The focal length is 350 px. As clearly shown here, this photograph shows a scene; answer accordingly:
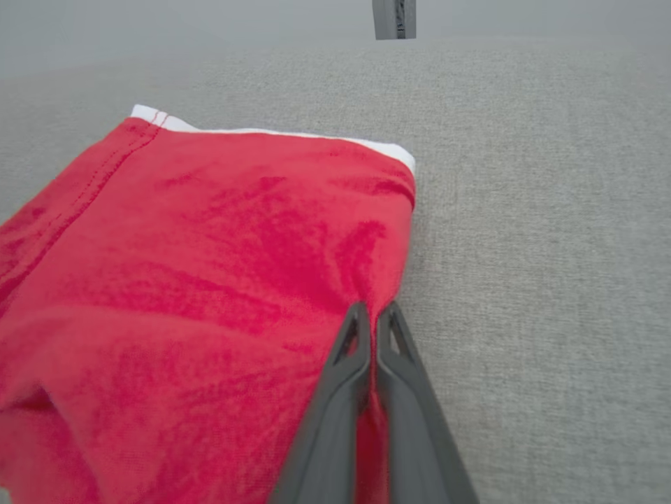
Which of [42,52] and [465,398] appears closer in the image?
[465,398]

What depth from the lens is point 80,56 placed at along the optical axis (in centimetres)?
74.1

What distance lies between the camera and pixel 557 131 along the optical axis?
0.622ft

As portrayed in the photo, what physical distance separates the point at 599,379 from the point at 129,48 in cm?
86.8

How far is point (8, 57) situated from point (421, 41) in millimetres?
942

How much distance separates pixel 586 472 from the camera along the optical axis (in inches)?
3.77

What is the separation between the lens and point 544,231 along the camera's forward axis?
0.15m

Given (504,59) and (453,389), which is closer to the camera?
(453,389)

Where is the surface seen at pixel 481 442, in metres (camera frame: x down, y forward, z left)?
(0.064, 0.107, -0.049)

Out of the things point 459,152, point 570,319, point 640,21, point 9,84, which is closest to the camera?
point 570,319

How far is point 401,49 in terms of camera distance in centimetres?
30.0

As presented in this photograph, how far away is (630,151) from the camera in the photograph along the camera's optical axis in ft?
0.56

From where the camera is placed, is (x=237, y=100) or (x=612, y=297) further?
(x=237, y=100)

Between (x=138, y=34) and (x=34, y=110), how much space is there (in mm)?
448

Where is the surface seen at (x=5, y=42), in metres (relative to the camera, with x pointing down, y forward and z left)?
(-0.429, 0.760, 0.676)

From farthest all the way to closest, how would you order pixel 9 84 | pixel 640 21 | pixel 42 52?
pixel 42 52
pixel 640 21
pixel 9 84

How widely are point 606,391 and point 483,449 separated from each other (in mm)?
49

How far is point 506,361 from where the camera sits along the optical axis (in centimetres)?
11.9

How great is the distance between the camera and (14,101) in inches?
14.52

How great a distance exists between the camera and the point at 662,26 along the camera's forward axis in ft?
1.49

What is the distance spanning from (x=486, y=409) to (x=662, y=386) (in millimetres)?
63

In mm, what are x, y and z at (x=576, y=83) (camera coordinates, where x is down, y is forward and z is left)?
(-113, 221, -160)

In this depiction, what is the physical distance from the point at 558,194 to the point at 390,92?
0.13 meters
